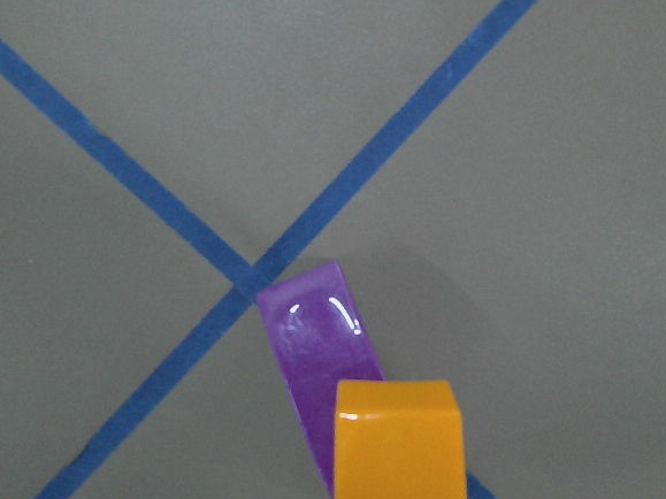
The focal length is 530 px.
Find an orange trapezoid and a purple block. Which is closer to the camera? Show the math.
Orange trapezoid: pixel (398, 451), depth ≈ 13.9 cm
Purple block: pixel (315, 342), depth ≈ 17.1 cm
Compare the depths: 13.9 < 17.1
Answer: orange trapezoid
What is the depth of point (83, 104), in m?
0.204
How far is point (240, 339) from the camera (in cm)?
20.6
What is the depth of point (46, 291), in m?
0.206
